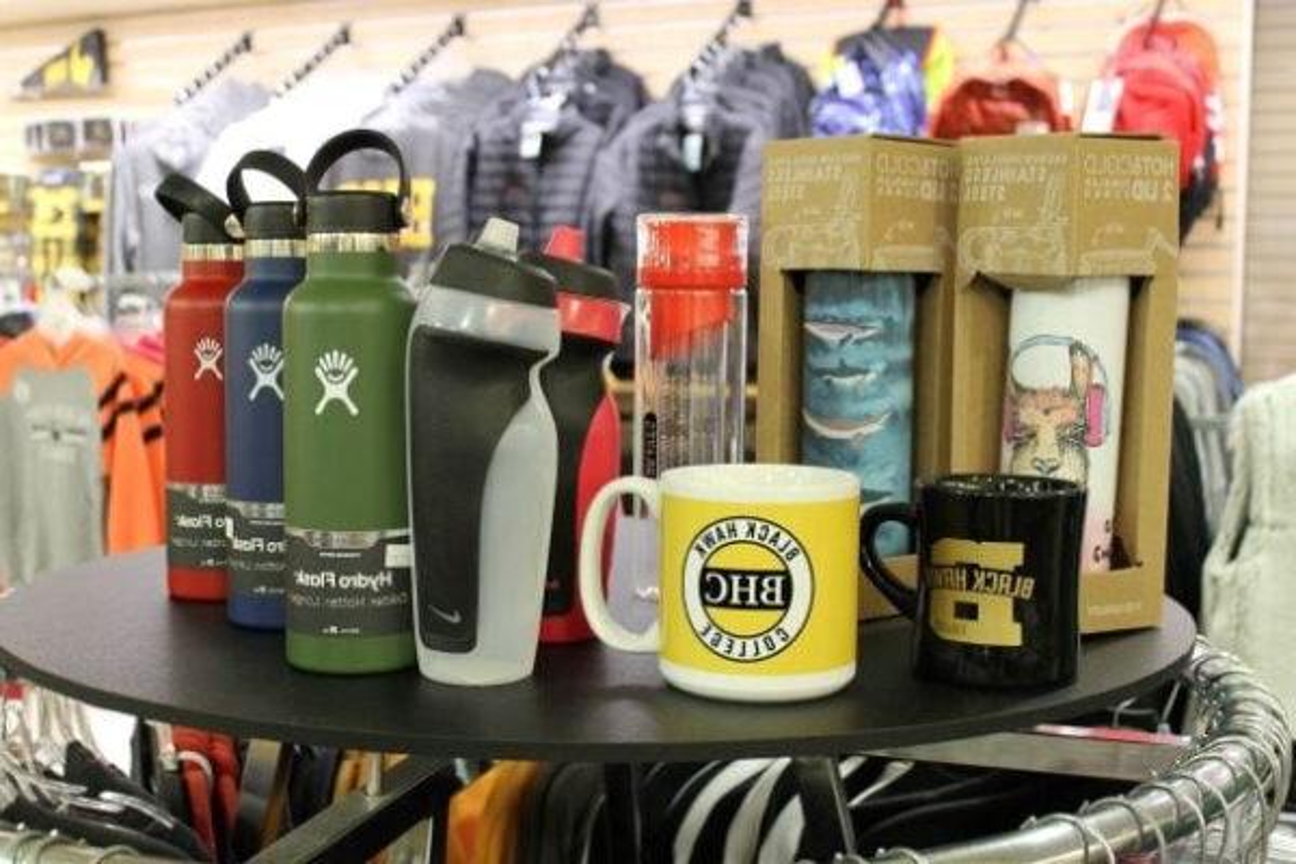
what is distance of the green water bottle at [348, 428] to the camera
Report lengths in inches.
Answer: The camera is 48.4 in from the green water bottle at [348, 428].
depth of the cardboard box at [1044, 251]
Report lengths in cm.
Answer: The depth is 133.8 cm.
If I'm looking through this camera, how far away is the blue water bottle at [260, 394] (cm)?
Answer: I'd say 131.3 cm.
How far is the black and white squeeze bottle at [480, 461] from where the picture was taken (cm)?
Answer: 120.7 cm from the camera.
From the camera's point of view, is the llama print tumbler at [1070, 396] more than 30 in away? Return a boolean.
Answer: True
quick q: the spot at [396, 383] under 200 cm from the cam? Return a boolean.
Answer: True
